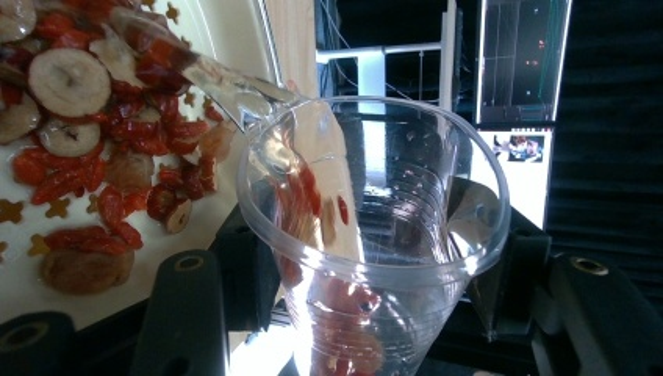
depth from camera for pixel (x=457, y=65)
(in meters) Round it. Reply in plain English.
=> The estimated depth of pixel (x=457, y=65) from the camera is 1.5 meters.
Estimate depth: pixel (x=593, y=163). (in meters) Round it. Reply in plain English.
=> The photo places pixel (x=593, y=163) at a depth of 1.9 meters.
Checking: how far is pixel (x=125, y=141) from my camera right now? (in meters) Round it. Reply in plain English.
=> The camera depth at pixel (x=125, y=141) is 0.1 meters.
